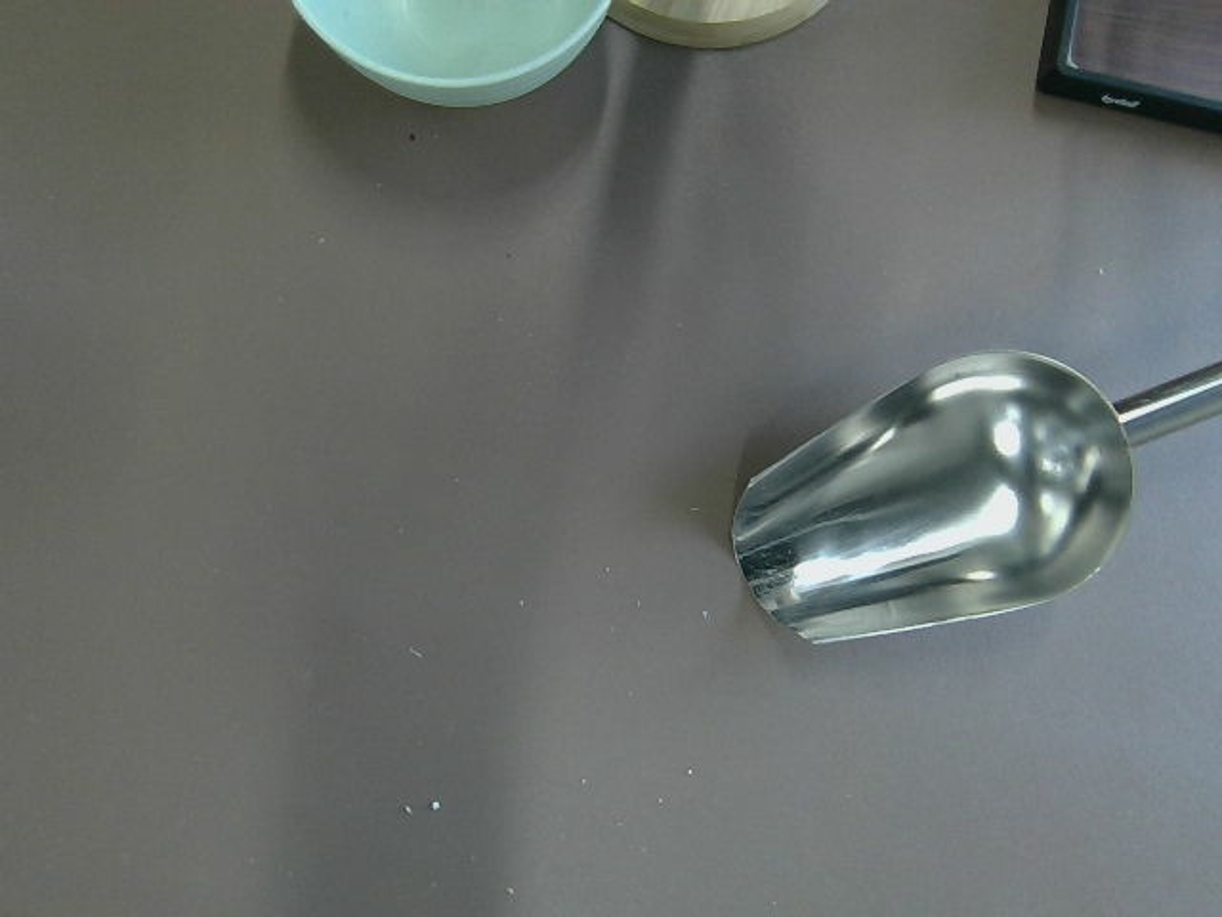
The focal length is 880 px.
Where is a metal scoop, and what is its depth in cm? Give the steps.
Pixel: (936, 497)
Edge pixels: (959, 359), (1005, 613)
Span in the image = √((1005 − 959)² + (613 − 359)²) = 258 px
True span ≈ 9.9 cm
Depth = focal length × true span / span in the image = 880 × 9.9 / 258 = 33.8 cm
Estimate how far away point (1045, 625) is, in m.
0.364
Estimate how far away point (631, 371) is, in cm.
36.8
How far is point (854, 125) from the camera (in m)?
0.380
